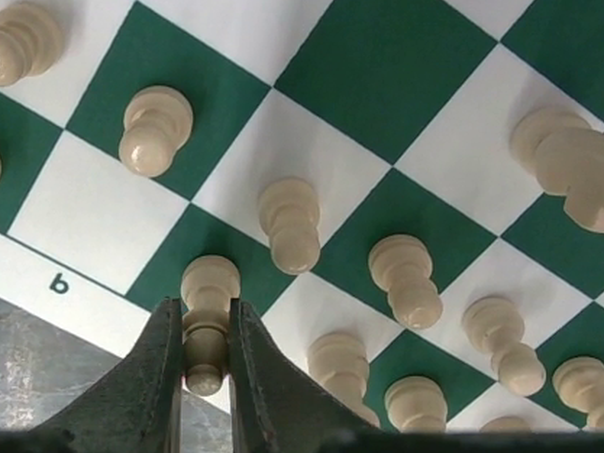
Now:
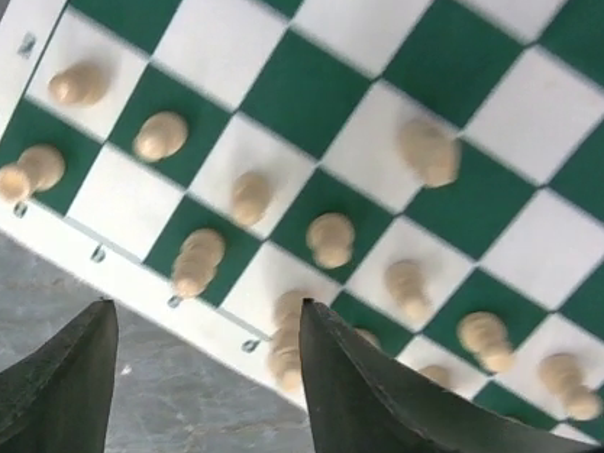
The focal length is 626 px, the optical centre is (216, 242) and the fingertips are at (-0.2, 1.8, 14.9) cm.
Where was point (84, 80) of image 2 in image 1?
[26, 37]
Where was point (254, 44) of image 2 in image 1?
out of view
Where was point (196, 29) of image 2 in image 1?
out of view
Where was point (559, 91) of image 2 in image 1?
out of view
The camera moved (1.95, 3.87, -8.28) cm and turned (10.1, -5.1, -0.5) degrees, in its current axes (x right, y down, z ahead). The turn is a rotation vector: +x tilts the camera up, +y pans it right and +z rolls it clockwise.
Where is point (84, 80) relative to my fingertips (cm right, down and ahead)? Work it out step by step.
Match in image 1: (26, 37)
Lens distortion: small
With the camera's turn undone = (26, 37) rotated by (-10.1, 5.1, 0.5) degrees = (93, 156)
Disparity in y = 156 - 80 = 76 px
Pixels from centre = 156 - 242 = -86 px
Depth = (focal length × move down - pixels from centre × move ahead) / disparity = (626 × 3.87 - (-86) × (-8.28)) / 76 = (2422.62 - 712.08) / 76 = 1710.54 / 76 = 22.5 cm
Right of the camera = (x - centre x) × depth / focal length = (84 - 216) × 22.5 / 626 = -4.7 cm
Down from the camera = (y - centre y) × depth / focal length = (80 - 242) × 22.5 / 626 = -5.8 cm
Offset = (right, down, depth) - fingertips = (-4.7, -5.8, 22.5) - (-0.2, 1.8, 14.9) = (-4.5, -7.6, 7.6) cm
If I closed now, would that point be between the fingertips? no
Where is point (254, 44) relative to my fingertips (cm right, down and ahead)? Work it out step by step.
Match in image 1: out of view, so can't triangulate
Depth ≈ 22.5 cm
Right of the camera = (x - centre x) × depth / focal length = (254 - 216) × 22.5 / 626 = 1.4 cm
Down from the camera = (y - centre y) × depth / focal length = (44 - 242) × 22.5 / 626 = -7.1 cm
Offset = (right, down, depth) - fingertips = (1.4, -7.1, 22.5) - (-0.2, 1.8, 14.9) = (1.6, -8.9, 7.6) cm
If I closed now, would that point be between the fingertips? no
